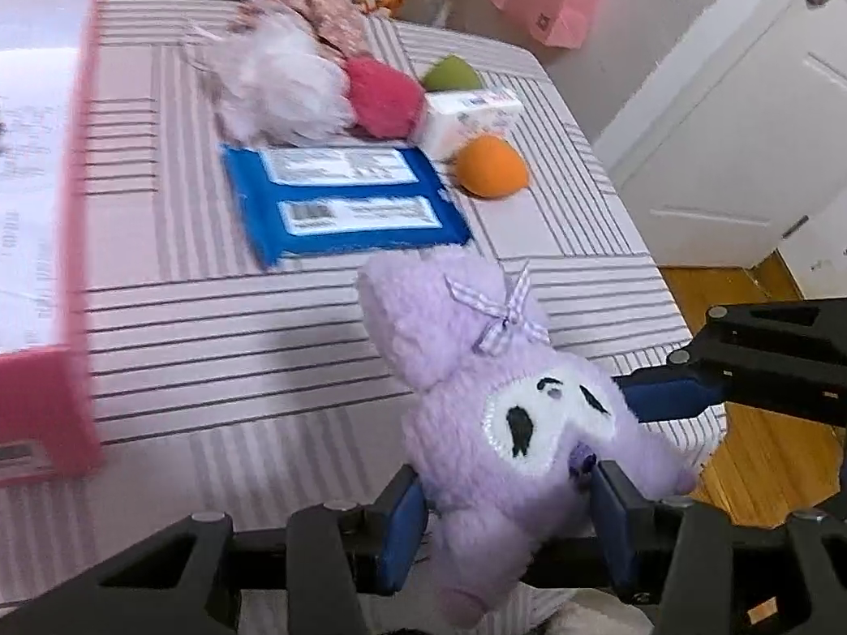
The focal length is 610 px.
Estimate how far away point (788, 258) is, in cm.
174.6
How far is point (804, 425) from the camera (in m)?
1.593
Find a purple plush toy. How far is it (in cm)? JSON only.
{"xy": [509, 423], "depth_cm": 15.6}
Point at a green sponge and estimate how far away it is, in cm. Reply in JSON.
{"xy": [451, 75], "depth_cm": 40.1}
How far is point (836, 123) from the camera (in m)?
1.187
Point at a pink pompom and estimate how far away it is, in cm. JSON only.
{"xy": [384, 94], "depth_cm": 35.3}
